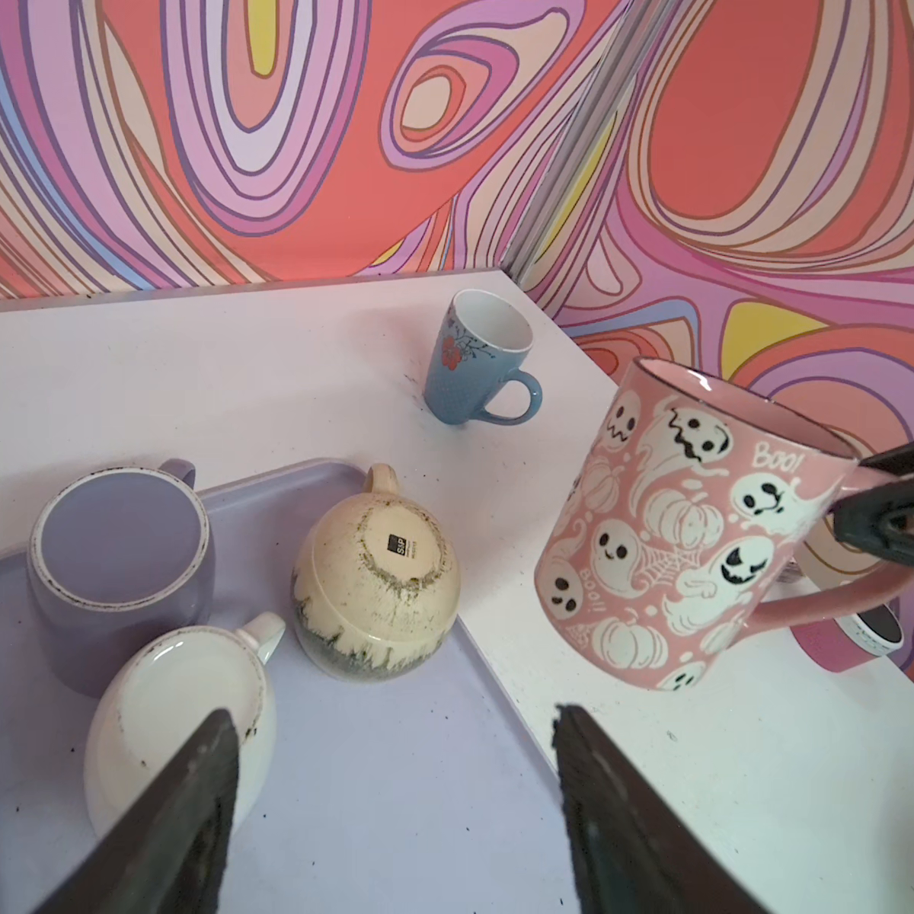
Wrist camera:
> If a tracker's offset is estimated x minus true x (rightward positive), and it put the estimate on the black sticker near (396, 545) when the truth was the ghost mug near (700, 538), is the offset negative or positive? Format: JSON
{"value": "negative"}
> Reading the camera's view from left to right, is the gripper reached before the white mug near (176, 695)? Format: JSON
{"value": "no"}
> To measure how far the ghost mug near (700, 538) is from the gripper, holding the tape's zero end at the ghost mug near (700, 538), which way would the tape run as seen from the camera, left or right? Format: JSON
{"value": "left"}
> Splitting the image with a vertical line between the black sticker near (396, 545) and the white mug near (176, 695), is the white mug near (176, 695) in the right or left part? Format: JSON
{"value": "left"}
